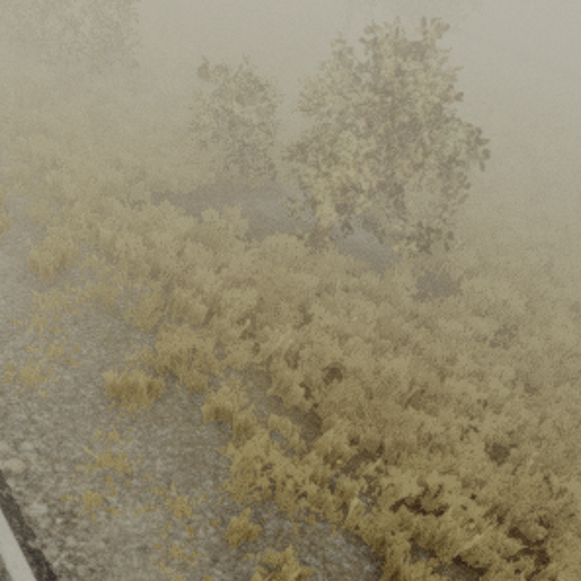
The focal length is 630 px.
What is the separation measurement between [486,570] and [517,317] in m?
6.43

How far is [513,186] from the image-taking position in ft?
61.4

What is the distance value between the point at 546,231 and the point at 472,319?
6.18m

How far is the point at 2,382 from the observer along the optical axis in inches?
260

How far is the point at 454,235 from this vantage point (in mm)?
13843

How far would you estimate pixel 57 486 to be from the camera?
18.4 ft

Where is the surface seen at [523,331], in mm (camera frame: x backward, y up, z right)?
(-10909, -786, 3852)

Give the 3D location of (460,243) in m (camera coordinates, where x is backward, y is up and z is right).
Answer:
(-13.85, 0.82, 3.48)

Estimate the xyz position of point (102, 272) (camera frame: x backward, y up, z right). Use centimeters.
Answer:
(-923, 21, -277)

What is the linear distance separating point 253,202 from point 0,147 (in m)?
5.13

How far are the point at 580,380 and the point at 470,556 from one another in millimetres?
4599

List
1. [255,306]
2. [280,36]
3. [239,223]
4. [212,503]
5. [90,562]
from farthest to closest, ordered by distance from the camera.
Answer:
[280,36]
[239,223]
[255,306]
[212,503]
[90,562]

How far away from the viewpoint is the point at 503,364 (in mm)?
9894

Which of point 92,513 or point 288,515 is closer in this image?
point 92,513

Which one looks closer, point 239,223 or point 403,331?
point 403,331

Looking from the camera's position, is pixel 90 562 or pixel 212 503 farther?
pixel 212 503

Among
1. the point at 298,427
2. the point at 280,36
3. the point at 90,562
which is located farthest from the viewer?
the point at 280,36

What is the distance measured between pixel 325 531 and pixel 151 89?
14858 millimetres

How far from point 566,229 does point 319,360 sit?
10.3m

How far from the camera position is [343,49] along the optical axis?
12.6 m

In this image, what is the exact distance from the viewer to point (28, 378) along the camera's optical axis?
6.74m

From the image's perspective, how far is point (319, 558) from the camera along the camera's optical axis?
568cm
